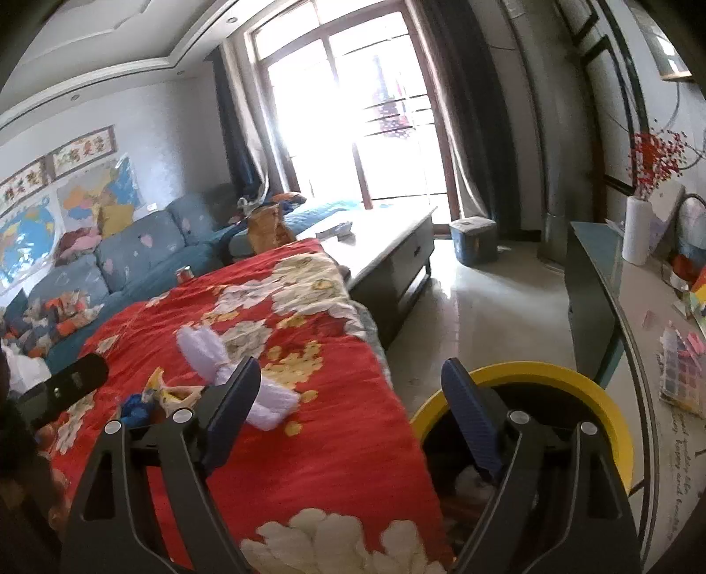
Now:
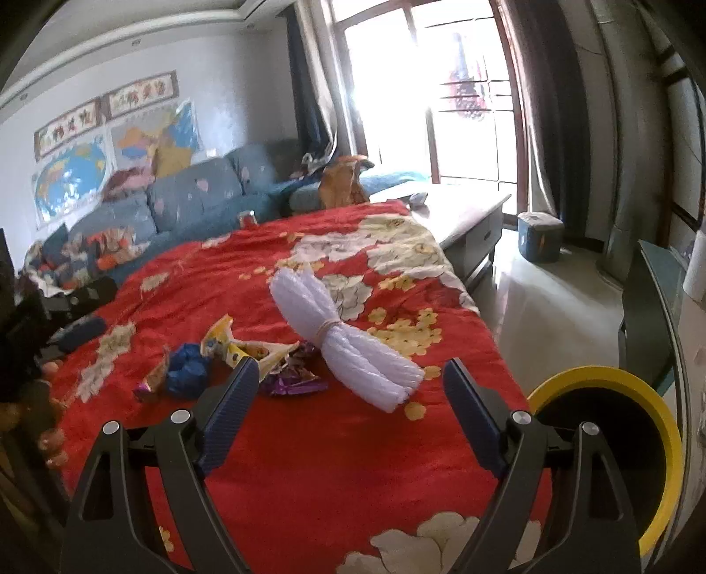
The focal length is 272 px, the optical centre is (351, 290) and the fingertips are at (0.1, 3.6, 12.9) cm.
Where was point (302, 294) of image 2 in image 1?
[198, 345]
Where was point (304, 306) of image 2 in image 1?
[199, 355]
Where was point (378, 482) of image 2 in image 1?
[262, 485]
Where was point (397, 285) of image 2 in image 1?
[291, 323]
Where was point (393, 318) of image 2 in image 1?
[286, 353]
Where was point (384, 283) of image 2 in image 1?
[280, 323]
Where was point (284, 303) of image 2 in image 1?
[188, 353]
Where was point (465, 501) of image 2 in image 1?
[326, 499]
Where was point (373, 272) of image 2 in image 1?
[274, 314]
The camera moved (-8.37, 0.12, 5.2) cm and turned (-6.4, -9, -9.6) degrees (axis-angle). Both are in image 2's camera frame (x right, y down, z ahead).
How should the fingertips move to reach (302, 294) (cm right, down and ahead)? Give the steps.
Match in image 1: (198, 345)
Lens distortion: too large to triangulate
Estimated depth ≈ 21.7 cm
Right of the camera = (x - centre x) * depth / focal length = (302 - 351) * 21.7 / 272 = -3.9 cm
Down from the camera = (y - centre y) * depth / focal length = (294 - 290) * 21.7 / 272 = 0.3 cm
Offset = (right, down, depth) - fingertips = (-3.9, 0.3, 21.7) - (0.1, 3.6, 12.9) = (-4.0, -3.3, 8.8) cm
Would closing now pinch that exact spot? no
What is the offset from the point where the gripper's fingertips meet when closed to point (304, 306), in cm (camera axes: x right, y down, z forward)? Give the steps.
Match in image 1: (199, 355)
Lens distortion: too large to triangulate
Estimated depth ≈ 21.6 cm
Right of the camera = (x - centre x) * depth / focal length = (304 - 351) * 21.6 / 272 = -3.7 cm
Down from the camera = (y - centre y) * depth / focal length = (306 - 290) * 21.6 / 272 = 1.3 cm
Offset = (right, down, depth) - fingertips = (-3.7, 1.3, 21.6) - (0.1, 3.6, 12.9) = (-3.8, -2.3, 8.7) cm
Would closing now pinch that exact spot? no
